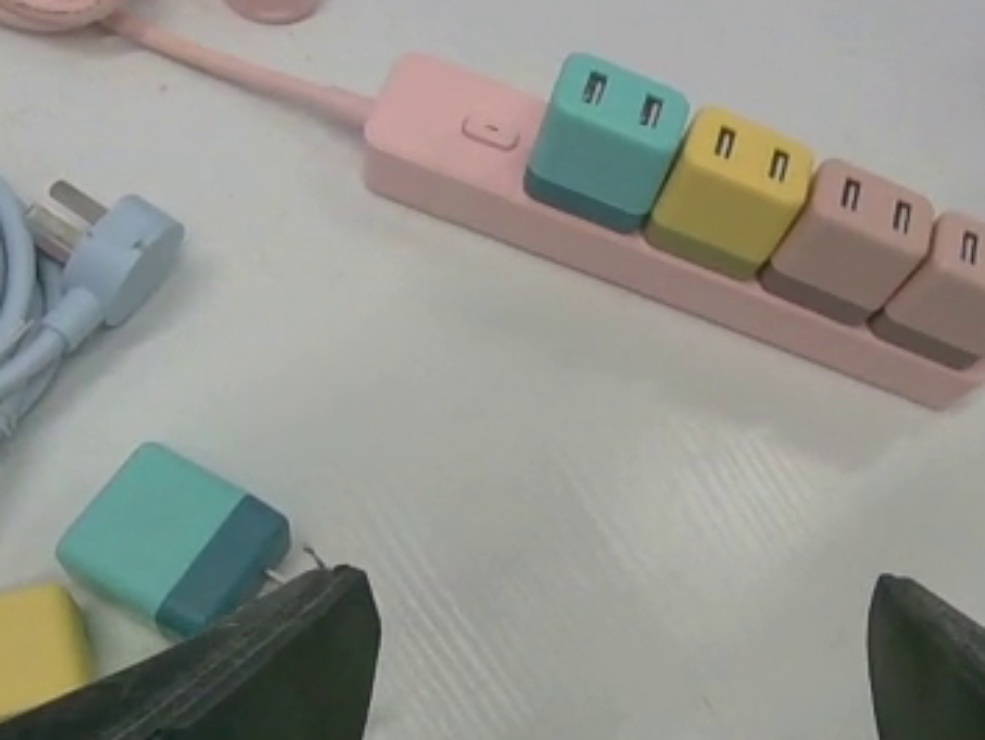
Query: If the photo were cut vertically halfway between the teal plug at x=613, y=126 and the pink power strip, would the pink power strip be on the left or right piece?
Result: left
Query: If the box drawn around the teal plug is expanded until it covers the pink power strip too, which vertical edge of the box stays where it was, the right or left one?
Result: right
